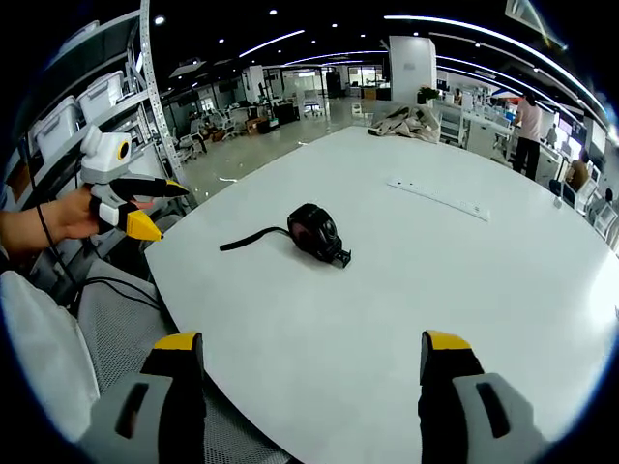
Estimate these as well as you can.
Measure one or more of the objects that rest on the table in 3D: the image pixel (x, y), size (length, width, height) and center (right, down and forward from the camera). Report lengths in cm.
1. black tape measure: [310, 227]; [22.6, 5.2, 8.4]; [-4.7, 1.1, 34.6] cm

